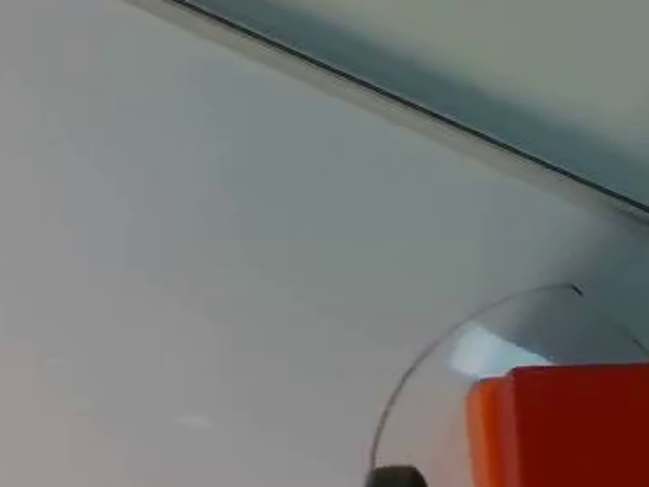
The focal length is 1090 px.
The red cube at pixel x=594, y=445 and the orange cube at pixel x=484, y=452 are 6.5 cm apart.
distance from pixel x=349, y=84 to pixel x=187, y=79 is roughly 6.7 cm
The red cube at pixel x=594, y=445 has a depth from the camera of 32.8 cm.
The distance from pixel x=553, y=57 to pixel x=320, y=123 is 10.1 cm.
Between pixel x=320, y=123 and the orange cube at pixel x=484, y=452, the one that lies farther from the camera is pixel x=320, y=123.
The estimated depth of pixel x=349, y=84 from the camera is 44.8 cm.
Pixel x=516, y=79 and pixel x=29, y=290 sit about 21.4 cm from each other.
